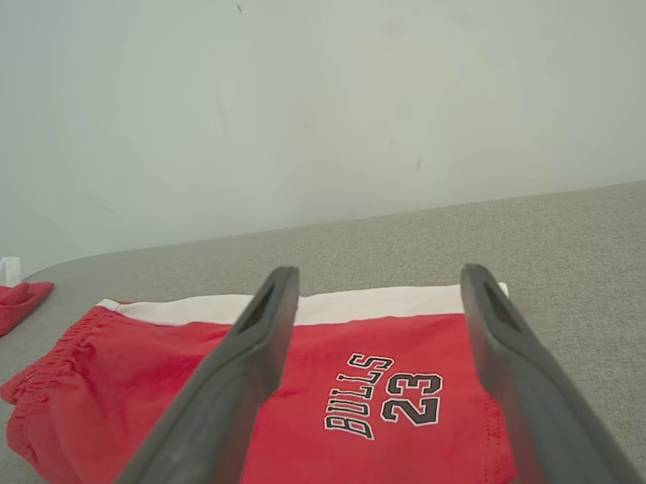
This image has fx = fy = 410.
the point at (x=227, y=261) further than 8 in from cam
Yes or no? yes
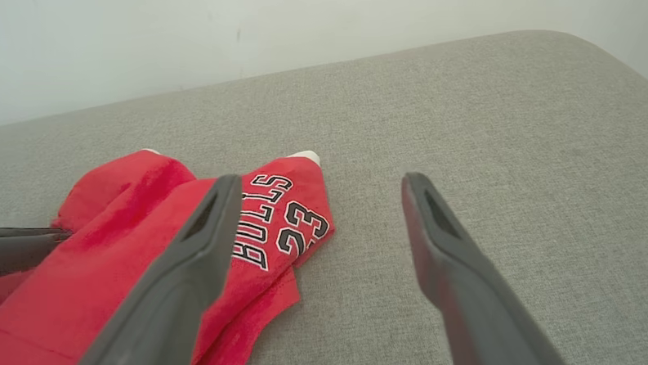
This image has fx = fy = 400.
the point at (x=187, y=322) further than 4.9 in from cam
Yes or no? no
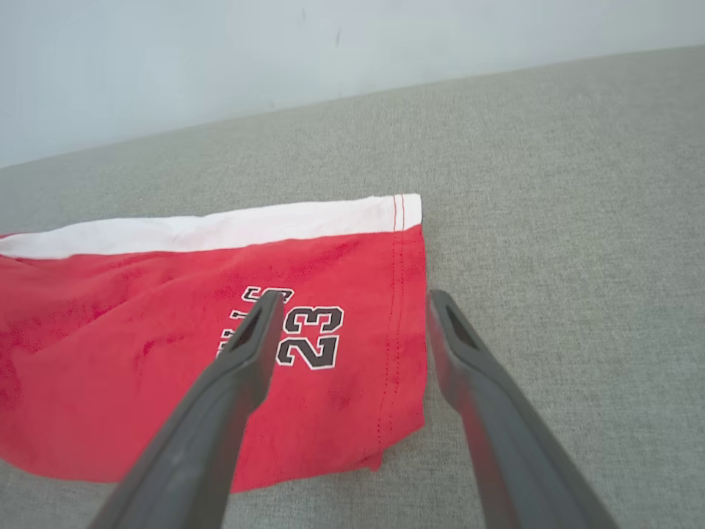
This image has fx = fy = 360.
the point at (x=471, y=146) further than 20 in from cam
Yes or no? no
